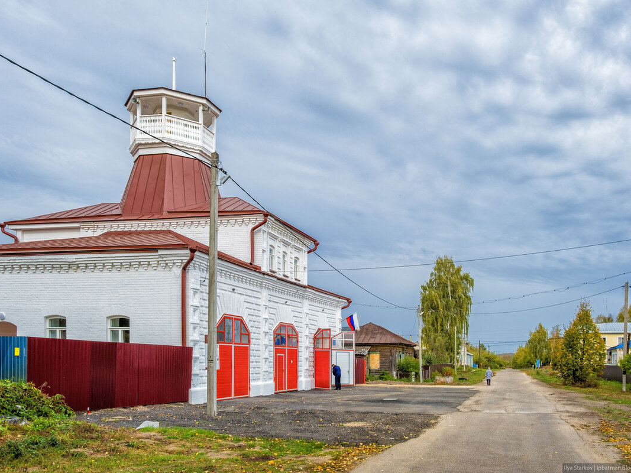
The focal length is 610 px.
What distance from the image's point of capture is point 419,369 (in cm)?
4878

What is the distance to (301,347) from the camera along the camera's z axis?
104 ft

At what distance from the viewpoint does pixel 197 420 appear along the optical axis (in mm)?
14653

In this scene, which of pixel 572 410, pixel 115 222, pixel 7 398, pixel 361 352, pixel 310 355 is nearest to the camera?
pixel 7 398

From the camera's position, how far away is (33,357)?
14318 millimetres

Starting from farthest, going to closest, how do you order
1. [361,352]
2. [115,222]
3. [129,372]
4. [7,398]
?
[361,352], [115,222], [129,372], [7,398]

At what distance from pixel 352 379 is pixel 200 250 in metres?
20.4

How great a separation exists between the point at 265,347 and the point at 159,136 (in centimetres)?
1093

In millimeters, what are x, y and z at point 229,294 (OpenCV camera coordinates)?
(-3248, 2190, 22710)

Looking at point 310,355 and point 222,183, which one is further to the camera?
point 310,355

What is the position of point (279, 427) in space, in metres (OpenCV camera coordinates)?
(-0.84, 4.45, 14.12)

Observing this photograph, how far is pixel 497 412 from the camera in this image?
18.9 meters

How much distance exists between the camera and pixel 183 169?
97.9 ft

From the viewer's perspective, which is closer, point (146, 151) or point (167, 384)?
point (167, 384)

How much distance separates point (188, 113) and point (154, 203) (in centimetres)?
524

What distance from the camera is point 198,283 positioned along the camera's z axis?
20260mm

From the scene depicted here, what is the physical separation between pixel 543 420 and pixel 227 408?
9181mm

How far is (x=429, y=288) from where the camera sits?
6106 cm

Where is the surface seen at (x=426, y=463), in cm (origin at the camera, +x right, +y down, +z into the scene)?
(173, 354, 948)

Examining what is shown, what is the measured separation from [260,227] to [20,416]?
51.6 ft

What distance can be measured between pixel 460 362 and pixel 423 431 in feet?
216

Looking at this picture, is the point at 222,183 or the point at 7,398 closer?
the point at 7,398

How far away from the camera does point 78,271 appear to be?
20.6m
